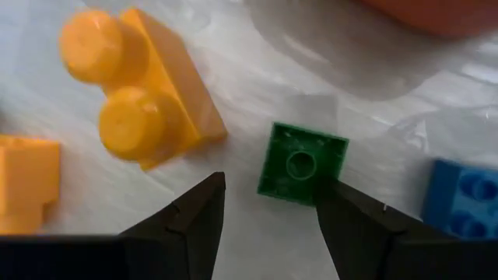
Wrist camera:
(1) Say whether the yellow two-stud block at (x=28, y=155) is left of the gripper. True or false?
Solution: True.
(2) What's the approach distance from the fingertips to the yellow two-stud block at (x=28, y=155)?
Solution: 4 cm from the fingertips.
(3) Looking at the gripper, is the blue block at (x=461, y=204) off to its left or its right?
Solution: Right.
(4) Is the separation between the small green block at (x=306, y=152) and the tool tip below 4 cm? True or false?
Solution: True.
